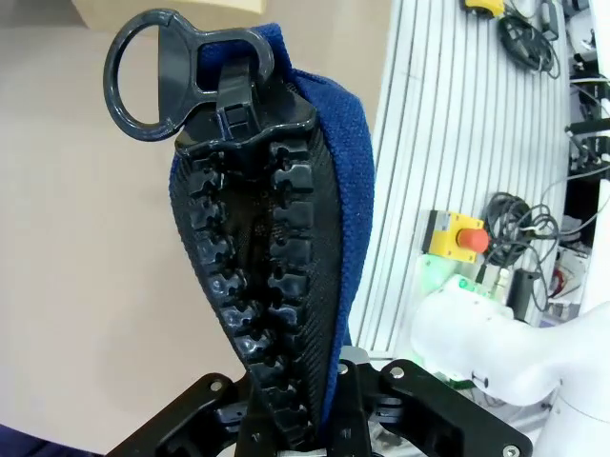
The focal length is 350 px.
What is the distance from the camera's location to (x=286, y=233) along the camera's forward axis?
7.2 cm

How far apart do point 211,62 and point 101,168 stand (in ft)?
0.925

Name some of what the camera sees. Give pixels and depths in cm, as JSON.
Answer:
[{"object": "pouch", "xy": [343, 190], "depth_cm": 7.4}]

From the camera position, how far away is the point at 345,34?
0.351 m

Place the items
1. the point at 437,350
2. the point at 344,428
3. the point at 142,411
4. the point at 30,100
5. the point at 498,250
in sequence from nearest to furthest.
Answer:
the point at 344,428
the point at 30,100
the point at 142,411
the point at 437,350
the point at 498,250

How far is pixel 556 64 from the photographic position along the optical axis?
2.069ft

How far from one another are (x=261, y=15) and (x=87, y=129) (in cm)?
20.2

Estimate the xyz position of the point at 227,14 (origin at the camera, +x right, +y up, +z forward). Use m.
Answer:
(-0.067, 0.188, 0.250)

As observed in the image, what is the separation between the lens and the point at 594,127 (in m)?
0.588

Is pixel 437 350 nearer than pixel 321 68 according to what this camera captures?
No

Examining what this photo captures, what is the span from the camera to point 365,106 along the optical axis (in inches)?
14.43

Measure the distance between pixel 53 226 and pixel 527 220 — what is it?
0.769 m

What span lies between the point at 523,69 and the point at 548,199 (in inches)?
11.75

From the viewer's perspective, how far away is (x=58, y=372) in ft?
0.974

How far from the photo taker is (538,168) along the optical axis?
0.629 m

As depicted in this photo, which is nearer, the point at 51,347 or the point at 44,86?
the point at 44,86

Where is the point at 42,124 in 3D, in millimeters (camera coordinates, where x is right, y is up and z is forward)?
(-272, 113, 271)

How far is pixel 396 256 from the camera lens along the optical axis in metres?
0.546
